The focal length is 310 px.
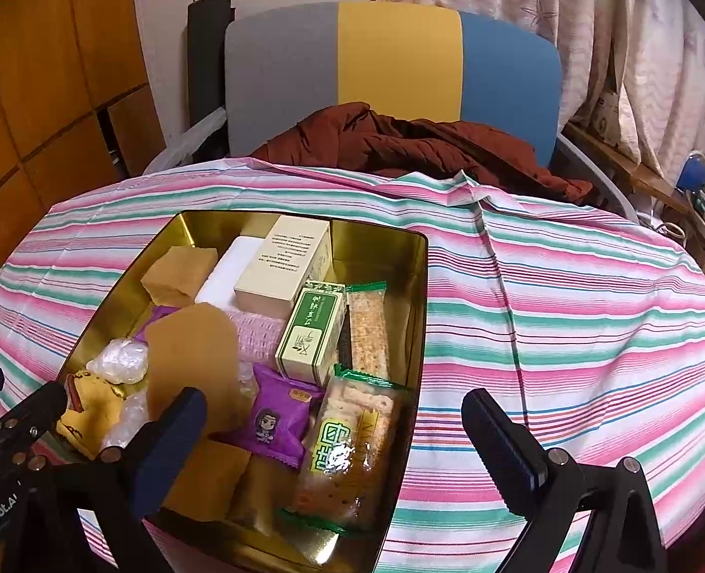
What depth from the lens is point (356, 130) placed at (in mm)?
570

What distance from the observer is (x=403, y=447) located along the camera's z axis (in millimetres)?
154

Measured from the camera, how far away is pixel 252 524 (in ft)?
0.49

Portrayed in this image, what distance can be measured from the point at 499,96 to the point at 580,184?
1.337 ft

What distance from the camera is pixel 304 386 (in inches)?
7.73

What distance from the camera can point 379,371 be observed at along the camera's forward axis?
0.21 metres

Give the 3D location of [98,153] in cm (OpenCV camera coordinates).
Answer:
(-90.6, -50.2, 74.7)

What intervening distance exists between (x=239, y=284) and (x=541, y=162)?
1051 mm

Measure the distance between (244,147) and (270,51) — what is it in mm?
344

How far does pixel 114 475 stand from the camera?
0.155 ft

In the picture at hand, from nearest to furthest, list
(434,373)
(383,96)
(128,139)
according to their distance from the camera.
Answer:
(434,373)
(383,96)
(128,139)

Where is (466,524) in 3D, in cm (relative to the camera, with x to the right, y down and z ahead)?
(8.1, 15.8, 15.0)

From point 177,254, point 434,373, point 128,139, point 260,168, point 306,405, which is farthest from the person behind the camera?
point 128,139

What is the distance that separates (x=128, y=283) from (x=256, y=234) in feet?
0.48

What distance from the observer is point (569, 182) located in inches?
21.75

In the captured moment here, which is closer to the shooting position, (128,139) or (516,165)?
(516,165)

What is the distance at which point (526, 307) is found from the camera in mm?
281

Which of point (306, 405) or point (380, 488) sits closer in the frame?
point (380, 488)

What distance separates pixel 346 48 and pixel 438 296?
83.3 cm

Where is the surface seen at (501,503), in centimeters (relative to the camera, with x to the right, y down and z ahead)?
(10.8, 14.9, 15.6)

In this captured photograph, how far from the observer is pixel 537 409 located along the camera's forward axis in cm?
20.5

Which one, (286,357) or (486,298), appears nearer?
(286,357)

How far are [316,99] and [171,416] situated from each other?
0.95 metres
